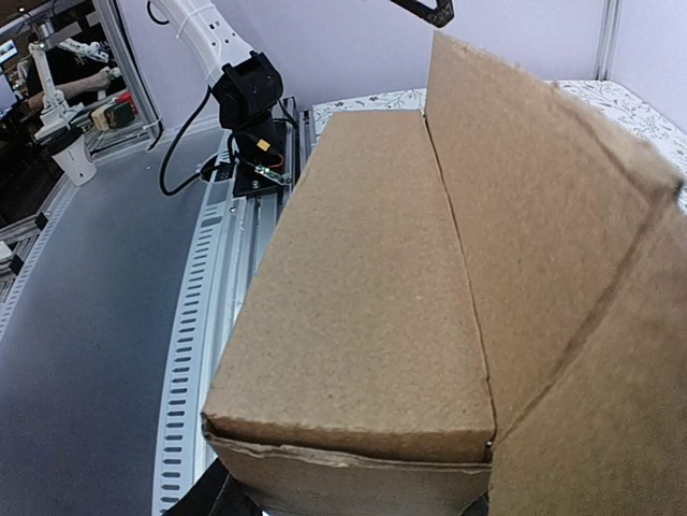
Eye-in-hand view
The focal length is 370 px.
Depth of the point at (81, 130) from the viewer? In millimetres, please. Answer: 568mm
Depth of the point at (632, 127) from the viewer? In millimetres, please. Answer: 488mm
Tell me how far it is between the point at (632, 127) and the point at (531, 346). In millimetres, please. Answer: 703mm
